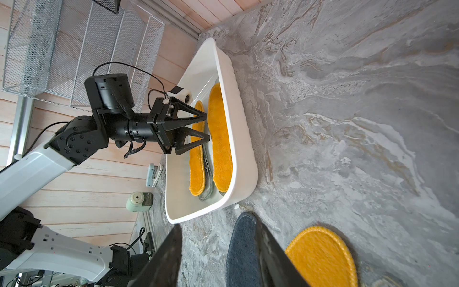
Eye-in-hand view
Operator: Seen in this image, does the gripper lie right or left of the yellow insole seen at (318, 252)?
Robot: left
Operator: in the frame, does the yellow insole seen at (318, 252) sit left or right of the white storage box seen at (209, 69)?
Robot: right
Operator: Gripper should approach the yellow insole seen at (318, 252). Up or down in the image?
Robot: down
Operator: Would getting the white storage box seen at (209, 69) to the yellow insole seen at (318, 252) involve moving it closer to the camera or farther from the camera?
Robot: closer
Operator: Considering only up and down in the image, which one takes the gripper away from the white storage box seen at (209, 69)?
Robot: down
